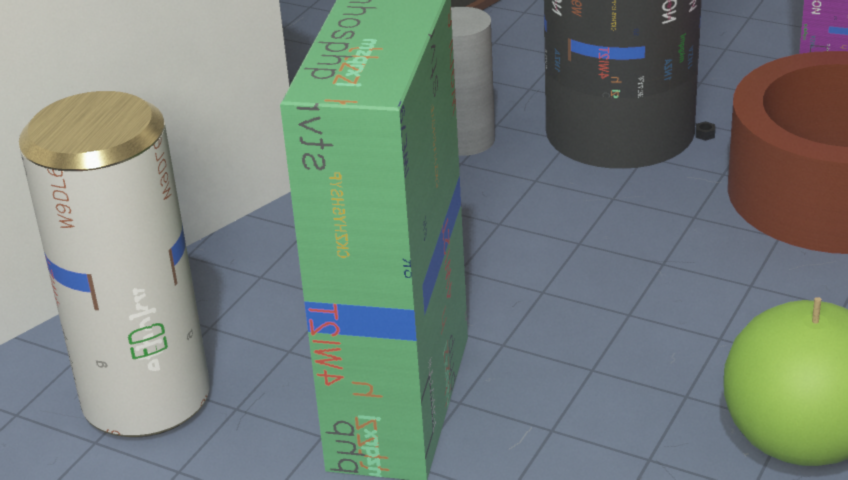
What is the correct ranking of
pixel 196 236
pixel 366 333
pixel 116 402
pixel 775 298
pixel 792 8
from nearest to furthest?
pixel 366 333, pixel 116 402, pixel 775 298, pixel 196 236, pixel 792 8

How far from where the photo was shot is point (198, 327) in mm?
629

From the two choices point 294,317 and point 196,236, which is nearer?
point 294,317

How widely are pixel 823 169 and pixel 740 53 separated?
0.636ft

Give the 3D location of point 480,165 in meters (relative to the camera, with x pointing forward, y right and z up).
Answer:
(0.787, 0.028, 0.037)

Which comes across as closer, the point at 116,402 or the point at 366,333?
the point at 366,333

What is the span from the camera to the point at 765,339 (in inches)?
22.73

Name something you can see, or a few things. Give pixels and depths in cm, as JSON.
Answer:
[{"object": "nut", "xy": [705, 130], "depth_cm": 79.3}]

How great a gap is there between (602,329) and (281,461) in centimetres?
15.2

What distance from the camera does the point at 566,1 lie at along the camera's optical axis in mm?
740

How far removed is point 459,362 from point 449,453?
52mm

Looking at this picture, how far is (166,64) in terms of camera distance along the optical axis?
69.2 cm

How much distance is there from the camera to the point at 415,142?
1.763 ft

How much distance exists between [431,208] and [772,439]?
0.494 feet

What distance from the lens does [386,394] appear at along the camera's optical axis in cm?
58.0

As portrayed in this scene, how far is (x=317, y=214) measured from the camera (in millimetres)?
539

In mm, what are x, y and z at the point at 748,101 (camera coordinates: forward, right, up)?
(729, 150, 64)

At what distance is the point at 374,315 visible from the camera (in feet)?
1.837
